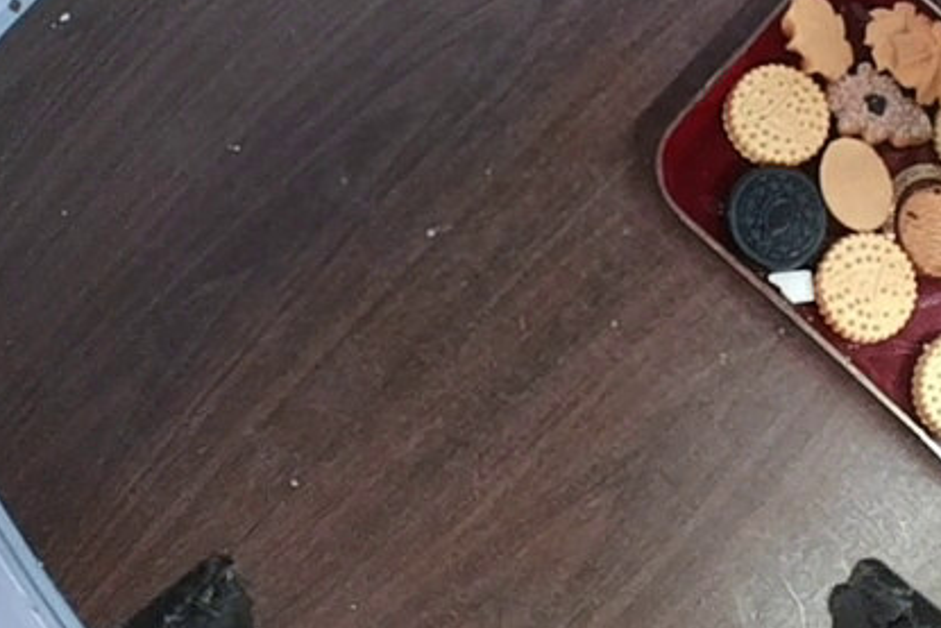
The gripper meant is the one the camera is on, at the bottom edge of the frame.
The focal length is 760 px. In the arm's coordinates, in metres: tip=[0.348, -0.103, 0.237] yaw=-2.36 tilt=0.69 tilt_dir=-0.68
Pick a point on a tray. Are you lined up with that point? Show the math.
Tray: pixel (699, 168)
Going straight down, the gripper lands at: (585, 476)
Gap right in the picture ≈ 0.051 m
Gap up in the picture ≈ 0.134 m
Picture right, in the arm's axes = (cos(yaw), sin(yaw)) = (cos(-2.36), sin(-2.36)) = (-0.710, -0.704)
Picture up, in the arm's axes = (-sin(yaw), cos(yaw)) = (0.704, -0.710)
Move = gap right × picture right + gap up × picture up = 0.051 × (-0.710, -0.704) + 0.134 × (0.704, -0.710) = (0.058, -0.131) m
New position = tip + move = (0.348, -0.103) + (0.058, -0.131) = (0.406, -0.234) m
Distance to move = √(0.058² + (-0.131)²) = 0.143 m
Lined up (within 0.02 m)? 0.143 ≥ 0.02, so no
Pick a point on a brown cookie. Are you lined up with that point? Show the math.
Brown cookie: pixel (869, 103)
Going straight down, the gripper lands at: (585, 476)
Gap right in the picture ≈ 0.134 m
Gap up in the picture ≈ 0.164 m
Picture right, in the arm's axes = (cos(yaw), sin(yaw)) = (cos(-2.36), sin(-2.36)) = (-0.710, -0.704)
Picture up, in the arm's axes = (-sin(yaw), cos(yaw)) = (0.704, -0.710)
Move = gap right × picture right + gap up × picture up = 0.134 × (-0.710, -0.704) + 0.164 × (0.704, -0.710) = (0.020, -0.211) m
New position = tip + move = (0.348, -0.103) + (0.020, -0.211) = (0.368, -0.314) m
Distance to move = √(0.020² + (-0.211)²) = 0.212 m
Lined up (within 0.02 m)? 0.212 ≥ 0.02, so no
